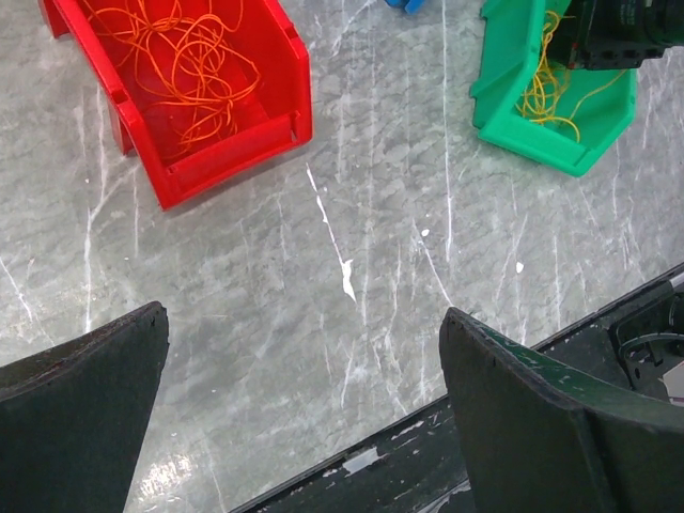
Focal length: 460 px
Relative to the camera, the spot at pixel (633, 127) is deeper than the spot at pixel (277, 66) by 227 millimetres.
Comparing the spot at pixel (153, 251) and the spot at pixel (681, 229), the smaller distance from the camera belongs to the spot at pixel (153, 251).
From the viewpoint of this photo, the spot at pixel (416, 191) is 404 millimetres away.
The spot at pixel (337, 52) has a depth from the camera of 390 millimetres.
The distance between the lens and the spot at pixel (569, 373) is 93 millimetres.
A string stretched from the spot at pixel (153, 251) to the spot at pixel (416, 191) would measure 221 millimetres.
